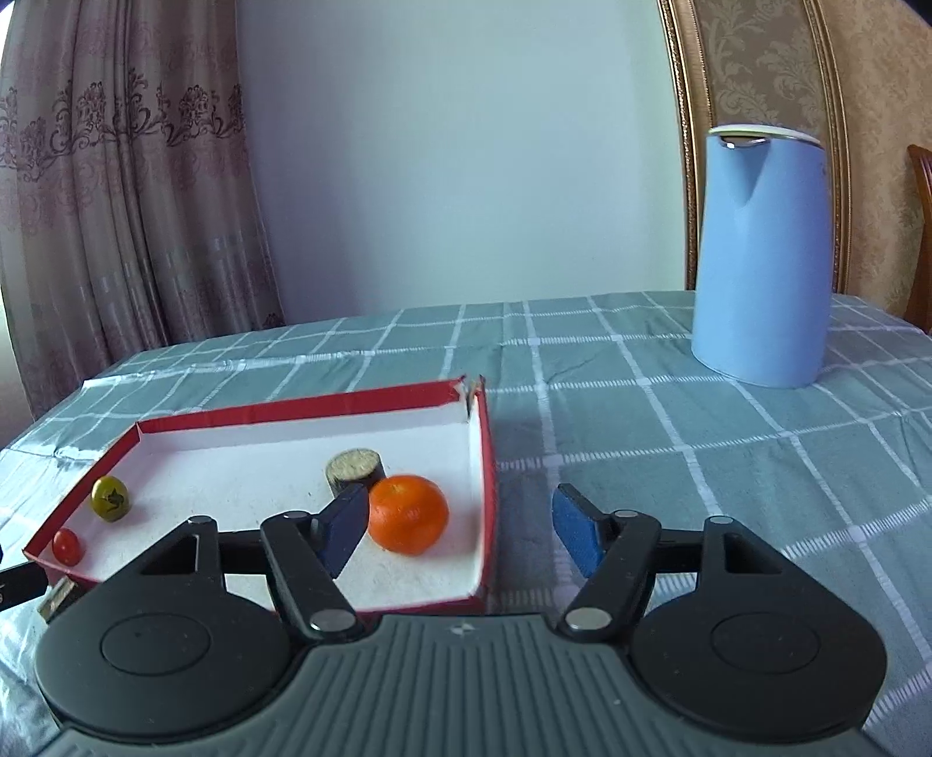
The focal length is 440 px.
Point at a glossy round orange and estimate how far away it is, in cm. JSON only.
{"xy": [409, 513], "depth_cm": 20.3}
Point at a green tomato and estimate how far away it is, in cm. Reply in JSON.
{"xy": [108, 495], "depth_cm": 23.7}
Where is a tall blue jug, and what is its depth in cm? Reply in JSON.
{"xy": [762, 314], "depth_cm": 30.3}
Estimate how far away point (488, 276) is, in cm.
108.9
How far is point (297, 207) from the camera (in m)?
1.171
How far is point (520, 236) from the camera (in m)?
1.011
